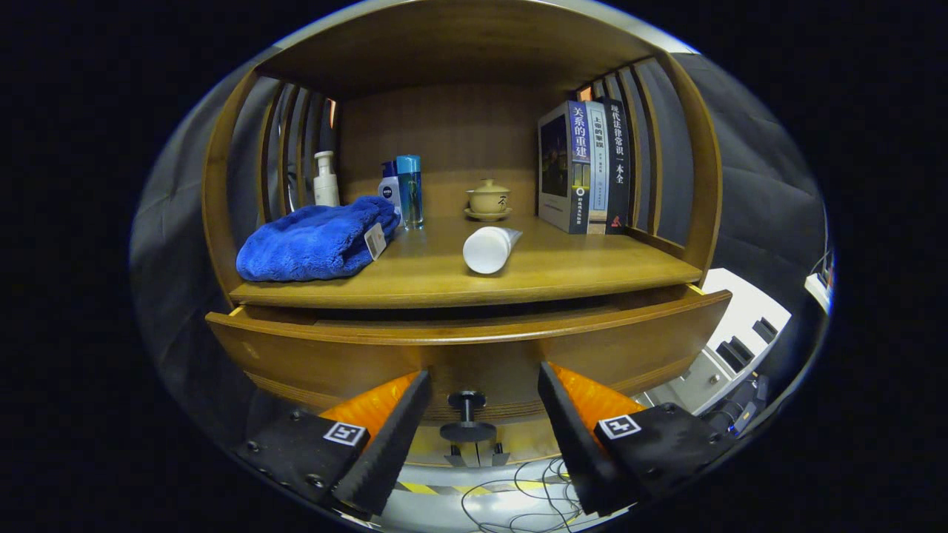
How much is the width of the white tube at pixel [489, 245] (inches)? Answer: 1.4 inches
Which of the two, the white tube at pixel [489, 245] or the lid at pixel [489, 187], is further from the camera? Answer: The lid
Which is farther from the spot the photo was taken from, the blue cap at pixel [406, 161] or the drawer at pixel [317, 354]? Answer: The blue cap
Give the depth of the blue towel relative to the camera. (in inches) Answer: 6.9 inches
